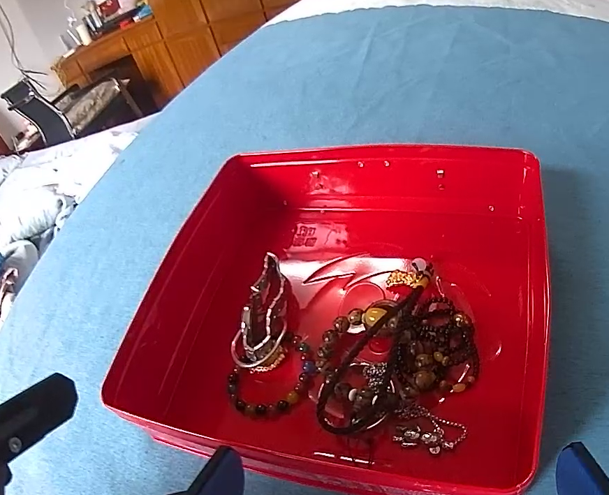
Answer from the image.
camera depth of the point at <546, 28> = 58.7 cm
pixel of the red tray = <169, 301>
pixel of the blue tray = Not in the image
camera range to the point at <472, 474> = 18.9 cm
